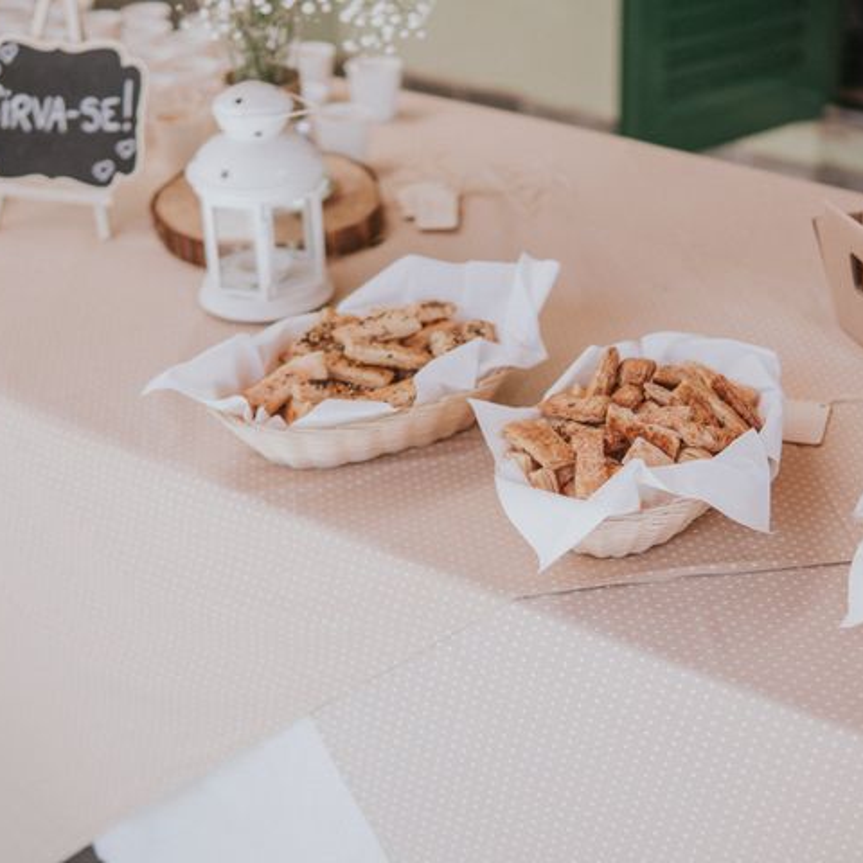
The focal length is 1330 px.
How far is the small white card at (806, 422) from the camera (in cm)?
133.7
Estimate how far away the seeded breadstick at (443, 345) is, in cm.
134.3
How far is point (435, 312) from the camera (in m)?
1.40
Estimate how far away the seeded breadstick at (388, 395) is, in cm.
126.1
